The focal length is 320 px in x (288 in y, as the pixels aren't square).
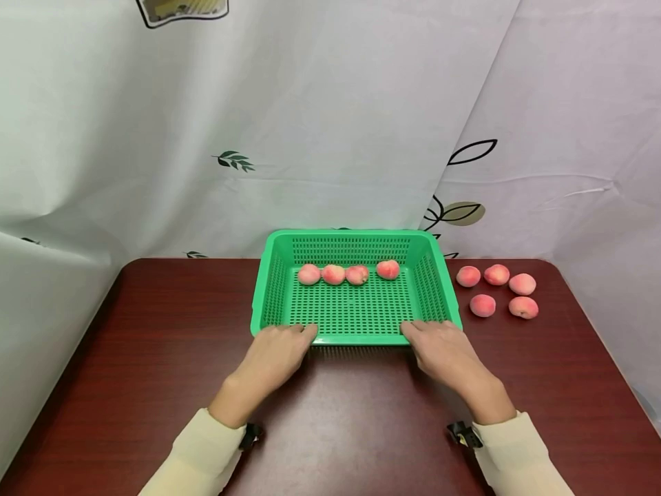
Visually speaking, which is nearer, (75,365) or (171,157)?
(171,157)

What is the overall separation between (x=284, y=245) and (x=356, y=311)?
0.699 ft

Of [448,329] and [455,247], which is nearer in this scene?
[448,329]

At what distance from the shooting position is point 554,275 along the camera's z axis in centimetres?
70.4

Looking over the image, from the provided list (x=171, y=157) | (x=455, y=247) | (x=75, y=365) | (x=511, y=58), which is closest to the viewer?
(x=511, y=58)

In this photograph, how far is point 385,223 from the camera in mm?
653

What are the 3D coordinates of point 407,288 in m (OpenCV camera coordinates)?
(0.166, 0.098, 0.680)

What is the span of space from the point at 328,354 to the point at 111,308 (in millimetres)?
447

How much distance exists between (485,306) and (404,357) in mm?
195

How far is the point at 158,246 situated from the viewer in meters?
0.69

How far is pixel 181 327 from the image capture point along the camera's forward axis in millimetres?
622

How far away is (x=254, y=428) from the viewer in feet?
1.48

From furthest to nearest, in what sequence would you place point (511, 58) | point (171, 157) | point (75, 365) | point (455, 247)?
point (455, 247) → point (75, 365) → point (171, 157) → point (511, 58)

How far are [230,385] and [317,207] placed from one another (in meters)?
0.37

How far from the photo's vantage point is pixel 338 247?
68.3cm

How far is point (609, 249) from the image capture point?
566mm

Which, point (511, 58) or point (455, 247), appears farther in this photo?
point (455, 247)

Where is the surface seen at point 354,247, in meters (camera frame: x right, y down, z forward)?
(0.052, -0.002, 0.685)

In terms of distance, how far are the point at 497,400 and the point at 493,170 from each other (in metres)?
0.40

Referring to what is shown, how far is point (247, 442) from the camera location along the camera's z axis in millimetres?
412

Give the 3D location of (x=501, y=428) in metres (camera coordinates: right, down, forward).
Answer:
(0.210, 0.247, 0.386)

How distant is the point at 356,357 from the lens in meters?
0.59

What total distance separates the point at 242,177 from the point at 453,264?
50.0cm
